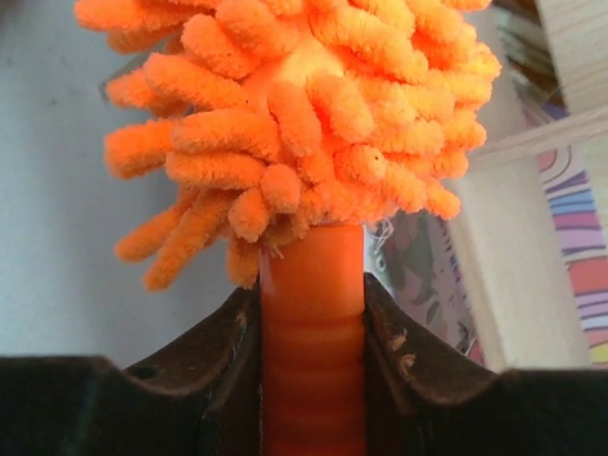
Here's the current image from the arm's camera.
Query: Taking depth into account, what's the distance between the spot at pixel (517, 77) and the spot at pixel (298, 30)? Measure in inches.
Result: Around 12.2 inches.
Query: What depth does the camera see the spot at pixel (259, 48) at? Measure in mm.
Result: That's 92 millimeters.
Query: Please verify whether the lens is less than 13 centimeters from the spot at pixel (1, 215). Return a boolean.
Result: False
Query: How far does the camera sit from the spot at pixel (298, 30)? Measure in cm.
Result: It's 9.6 centimeters away.
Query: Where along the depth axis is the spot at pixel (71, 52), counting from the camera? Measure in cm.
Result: The spot at pixel (71, 52) sits about 37.5 centimeters away.
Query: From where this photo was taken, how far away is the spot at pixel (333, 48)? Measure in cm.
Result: I'd estimate 10.0 centimeters.
